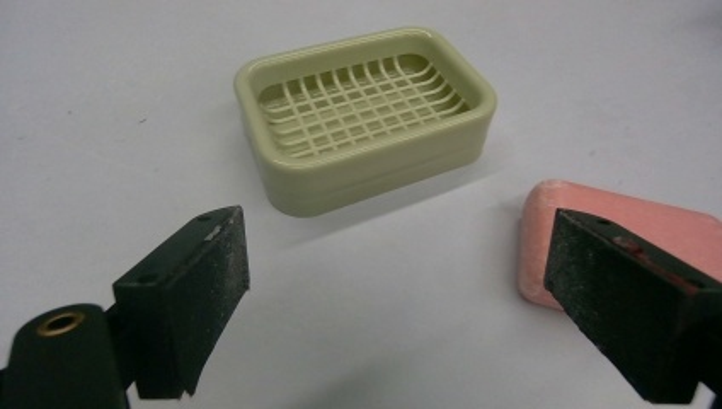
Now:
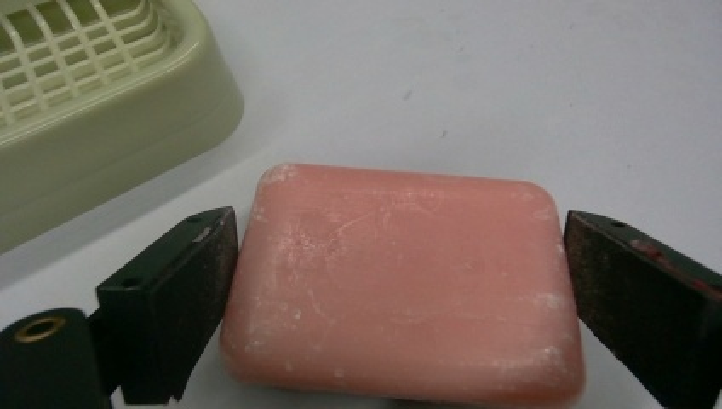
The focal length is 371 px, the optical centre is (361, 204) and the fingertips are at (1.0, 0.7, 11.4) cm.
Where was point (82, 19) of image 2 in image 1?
[388, 72]
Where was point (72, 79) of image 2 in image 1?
[395, 110]
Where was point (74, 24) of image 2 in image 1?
[385, 75]
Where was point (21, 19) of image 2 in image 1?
[356, 68]
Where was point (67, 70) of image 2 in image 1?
[390, 103]
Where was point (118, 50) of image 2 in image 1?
[418, 96]
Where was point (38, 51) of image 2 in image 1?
[369, 89]
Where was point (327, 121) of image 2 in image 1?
[540, 161]
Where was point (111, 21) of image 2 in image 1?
[407, 77]
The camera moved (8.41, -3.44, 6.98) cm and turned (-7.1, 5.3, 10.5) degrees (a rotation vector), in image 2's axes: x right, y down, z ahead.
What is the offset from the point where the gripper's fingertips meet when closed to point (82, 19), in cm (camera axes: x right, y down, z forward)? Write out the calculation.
Match in image 1: (388, 72)
Lens distortion: small
Without the rotation = (388, 72) rotated by (7.1, -5.3, -10.5) degrees = (324, 18)
Shift in x = 324 - 82 = 242 px
Pixels from centre = 324 - 361 = -37 px
Depth = (focal length * move right - pixels from centre * move ahead) / shift = (371 * 8.41 - (-37) * 6.98) / 242 = (3120.11 - (-258.26)) / 242 = 3378.37 / 242 = 14.0 cm
Right of the camera = (x - centre x) * depth / focal length = (82 - 361) * 14.0 / 371 = -10.5 cm
Down from the camera = (y - centre y) * depth / focal length = (19 - 204) * 14.0 / 371 = -7.0 cm
From the fingertips = (right, down, depth) - fingertips = (-10.5, -7.0, 14.0) - (1.0, 0.7, 11.4) = (-11.5, -7.7, 2.6) cm
If I closed now, would that point be between the fingertips? no
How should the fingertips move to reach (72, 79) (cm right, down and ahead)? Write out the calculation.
Match in image 1: (395, 110)
Lens distortion: small
Without the rotation = (395, 110) rotated by (7.1, -5.3, -10.5) degrees = (339, 58)
Shift in x = 339 - 72 = 267 px
Pixels from centre = 339 - 361 = -22 px
Depth = (focal length * move right - pixels from centre * move ahead) / shift = (371 * 8.41 - (-22) * 6.98) / 267 = (3120.11 - (-153.56)) / 267 = 3273.67 / 267 = 12.3 cm
Right of the camera = (x - centre x) * depth / focal length = (72 - 361) * 12.3 / 371 = -9.6 cm
Down from the camera = (y - centre y) * depth / focal length = (79 - 204) * 12.3 / 371 = -4.1 cm
From the fingertips = (right, down, depth) - fingertips = (-9.6, -4.1, 12.3) - (1.0, 0.7, 11.4) = (-10.6, -4.8, 0.9) cm
If I closed now, would that point be between the fingertips? no
